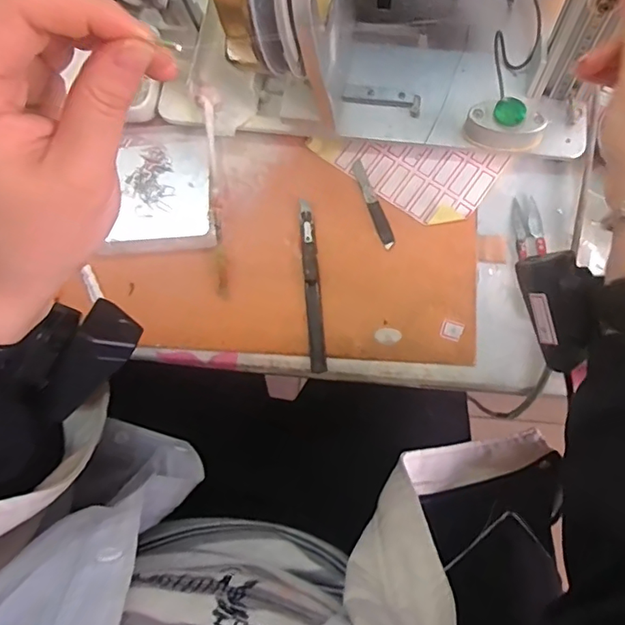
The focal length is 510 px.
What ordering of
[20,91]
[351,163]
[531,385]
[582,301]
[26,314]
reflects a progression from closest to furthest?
[20,91] < [26,314] < [582,301] < [531,385] < [351,163]

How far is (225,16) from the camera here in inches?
11.24

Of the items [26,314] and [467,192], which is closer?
[26,314]

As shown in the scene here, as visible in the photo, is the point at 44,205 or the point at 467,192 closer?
the point at 44,205

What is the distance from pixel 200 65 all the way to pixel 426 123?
0.626 feet

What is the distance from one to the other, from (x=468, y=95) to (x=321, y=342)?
232 millimetres

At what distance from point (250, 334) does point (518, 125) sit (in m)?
0.255

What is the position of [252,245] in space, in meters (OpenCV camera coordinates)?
(-0.045, -0.055, 0.412)

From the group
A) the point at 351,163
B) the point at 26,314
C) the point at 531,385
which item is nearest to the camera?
the point at 26,314

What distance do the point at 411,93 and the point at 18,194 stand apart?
30.5 cm

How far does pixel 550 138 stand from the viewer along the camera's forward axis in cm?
37.6

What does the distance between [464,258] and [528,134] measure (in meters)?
0.106

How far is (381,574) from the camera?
341 mm

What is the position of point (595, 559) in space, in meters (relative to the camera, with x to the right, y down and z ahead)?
(0.135, 0.117, 0.235)

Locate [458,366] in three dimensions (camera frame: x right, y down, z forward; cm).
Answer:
(11.1, 4.0, 37.7)

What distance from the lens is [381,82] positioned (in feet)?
1.320

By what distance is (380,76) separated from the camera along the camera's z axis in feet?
1.331

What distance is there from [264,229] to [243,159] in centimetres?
6.8

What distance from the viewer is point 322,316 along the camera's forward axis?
0.395m

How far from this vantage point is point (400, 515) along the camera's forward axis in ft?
1.266

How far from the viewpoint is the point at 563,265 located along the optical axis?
0.281 metres

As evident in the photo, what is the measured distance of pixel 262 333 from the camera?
40.0 cm

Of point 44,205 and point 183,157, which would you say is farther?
point 183,157
